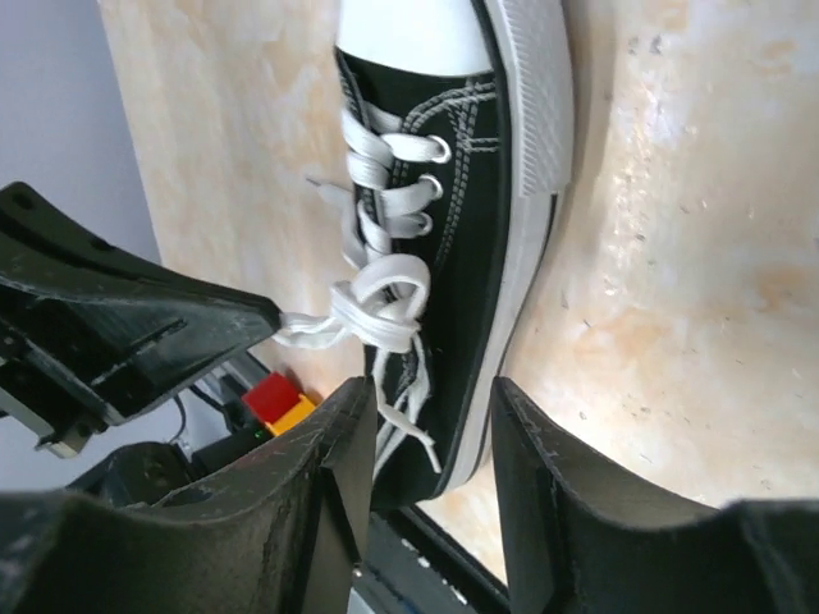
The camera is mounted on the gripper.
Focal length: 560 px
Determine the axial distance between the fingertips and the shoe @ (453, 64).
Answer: 0.076 metres along the approach axis.
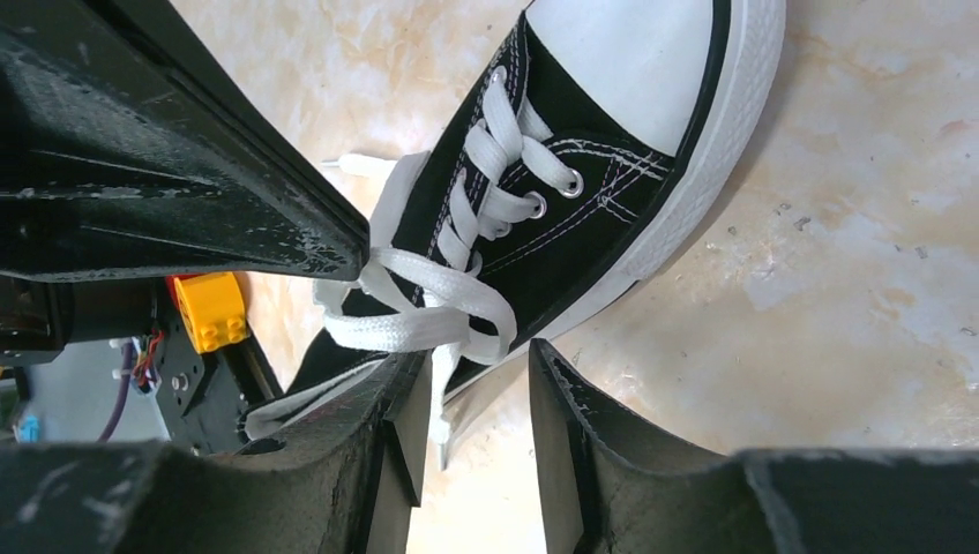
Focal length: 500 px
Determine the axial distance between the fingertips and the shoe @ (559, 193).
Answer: 0.042 metres along the approach axis.
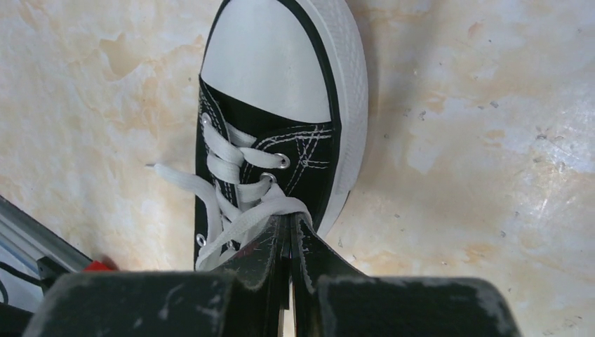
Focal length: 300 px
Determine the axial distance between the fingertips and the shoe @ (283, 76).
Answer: 0.029 metres along the approach axis.
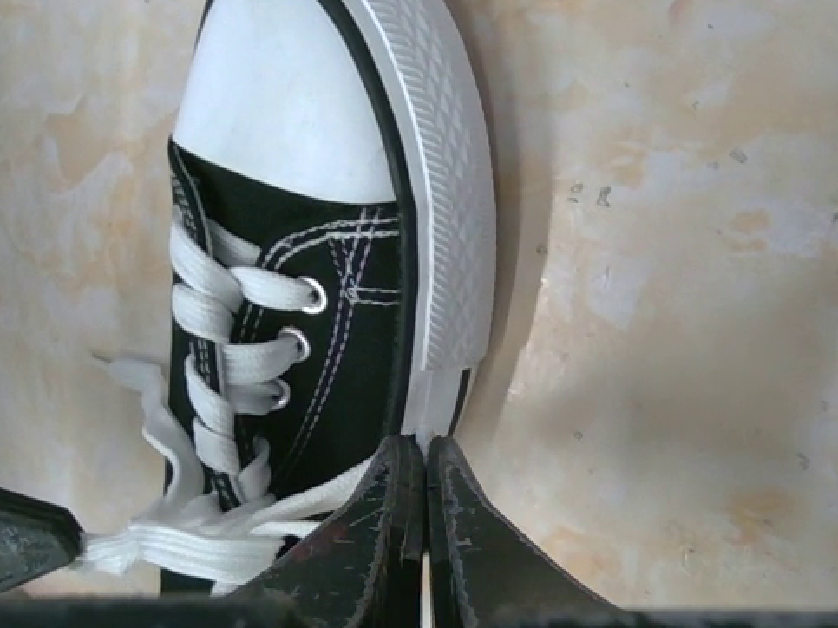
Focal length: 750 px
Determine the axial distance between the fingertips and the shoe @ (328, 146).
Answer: 0.054 metres along the approach axis.
